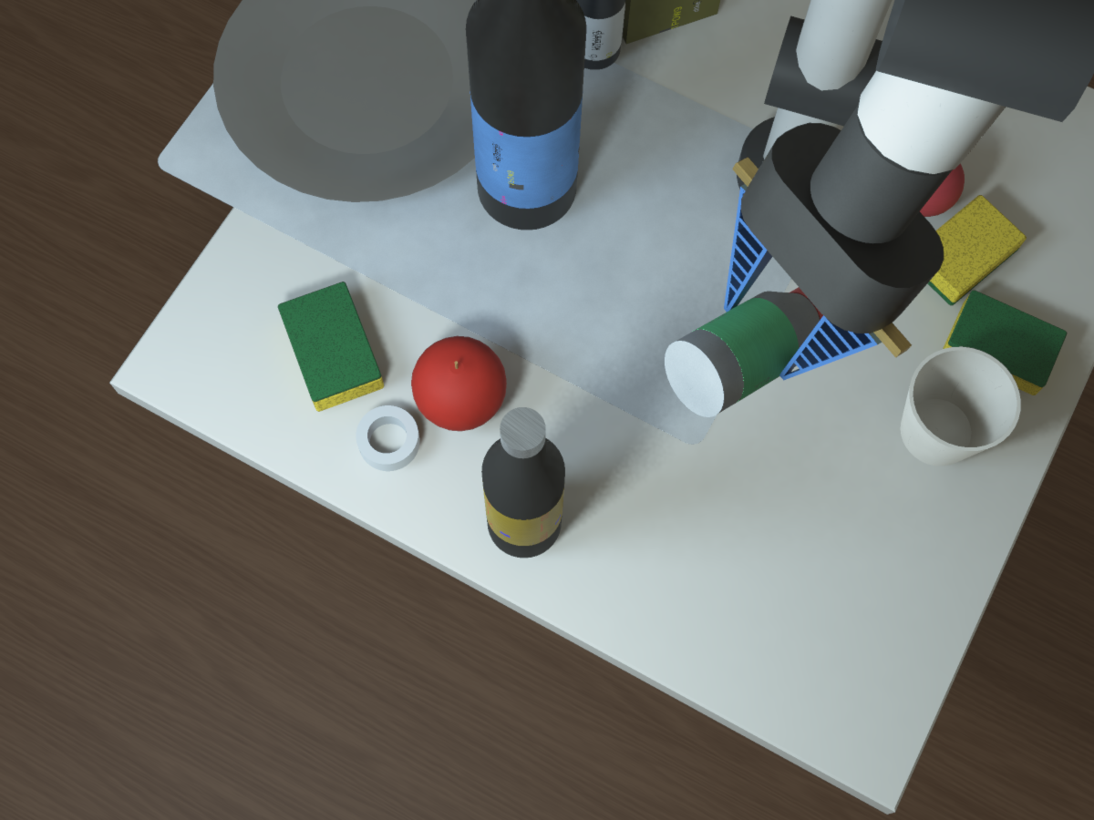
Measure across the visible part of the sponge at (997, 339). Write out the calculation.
Physical size ≈ 8.6 cm
Endpoints: (955, 321), (1053, 364)
Size in pixels = √((1053 - 955)² + (364 - 321)²) = 107 px
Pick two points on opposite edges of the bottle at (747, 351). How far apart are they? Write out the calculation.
Physical size ≈ 4.4 cm
Endpoints: (724, 313), (767, 383)
Size in pixels = √((767 - 724)² + (383 - 313)²) = 82 px
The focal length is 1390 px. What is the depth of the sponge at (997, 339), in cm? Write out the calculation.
Depth = focal length × physical size / size in pixels = 1390 × 8.6 / 107 = 111.7 cm
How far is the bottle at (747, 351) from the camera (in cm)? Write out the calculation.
Depth = focal length × physical size / size in pixels = 1390 × 4.4 / 82 = 74.6 cm
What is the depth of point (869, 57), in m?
1.042
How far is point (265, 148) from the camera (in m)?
1.218
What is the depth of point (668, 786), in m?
1.769
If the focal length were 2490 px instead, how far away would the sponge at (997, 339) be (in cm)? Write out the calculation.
Depth = focal length × physical size / size in pixels = 2490 × 8.6 / 107 = 200.1 cm
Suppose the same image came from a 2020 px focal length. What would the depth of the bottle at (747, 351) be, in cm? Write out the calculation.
Depth = focal length × physical size / size in pixels = 2020 × 4.4 / 82 = 108.4 cm
